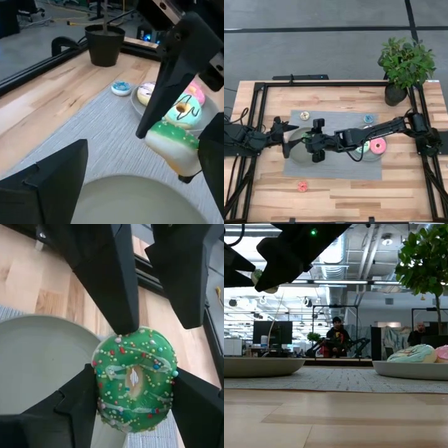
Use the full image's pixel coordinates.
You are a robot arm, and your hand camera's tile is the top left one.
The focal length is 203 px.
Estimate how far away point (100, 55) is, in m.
0.593
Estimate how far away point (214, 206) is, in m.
0.280
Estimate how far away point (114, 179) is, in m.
0.277
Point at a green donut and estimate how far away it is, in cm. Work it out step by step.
Location: (175, 138)
Edges: (165, 159), (191, 134)
Size in pixels = sqrt((191 - 165)^2 + (159 - 134)^2) = 36 px
True size: about 2.1 cm
Depth = focal length * true size / size in pixels = 203 * 2.1 / 36 = 11.8 cm
